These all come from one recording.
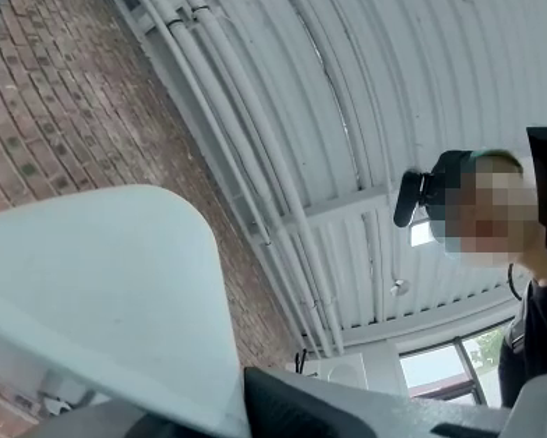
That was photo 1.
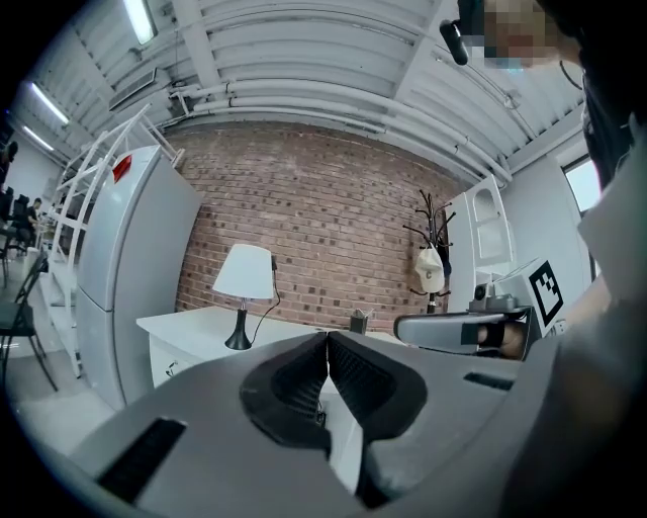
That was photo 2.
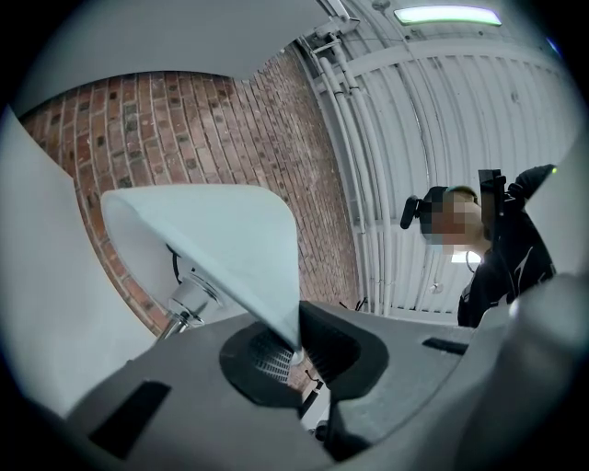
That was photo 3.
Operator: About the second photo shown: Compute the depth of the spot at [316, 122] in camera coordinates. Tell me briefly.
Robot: Depth: 4.2 feet.
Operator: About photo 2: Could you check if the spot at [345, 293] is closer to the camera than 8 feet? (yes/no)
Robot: Yes.
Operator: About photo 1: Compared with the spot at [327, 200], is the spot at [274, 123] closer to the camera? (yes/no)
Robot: Yes.
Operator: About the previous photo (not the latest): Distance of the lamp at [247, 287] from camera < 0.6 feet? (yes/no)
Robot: No.
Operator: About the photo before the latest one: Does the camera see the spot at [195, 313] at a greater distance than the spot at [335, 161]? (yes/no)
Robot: No.
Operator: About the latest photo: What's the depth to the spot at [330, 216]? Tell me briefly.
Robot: I'd estimate 4.0 feet.
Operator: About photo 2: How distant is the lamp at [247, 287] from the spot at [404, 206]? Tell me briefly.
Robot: Around 4.3 feet, point to point.
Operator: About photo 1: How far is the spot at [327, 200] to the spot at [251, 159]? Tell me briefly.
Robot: Estimated: 2.7 feet.
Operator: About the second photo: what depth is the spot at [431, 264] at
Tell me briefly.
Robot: 2.6 feet from the camera.
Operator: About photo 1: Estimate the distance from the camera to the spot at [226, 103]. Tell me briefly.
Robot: Close to 3.8 feet.
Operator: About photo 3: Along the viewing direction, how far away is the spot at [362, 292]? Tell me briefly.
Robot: That's 6.8 feet.
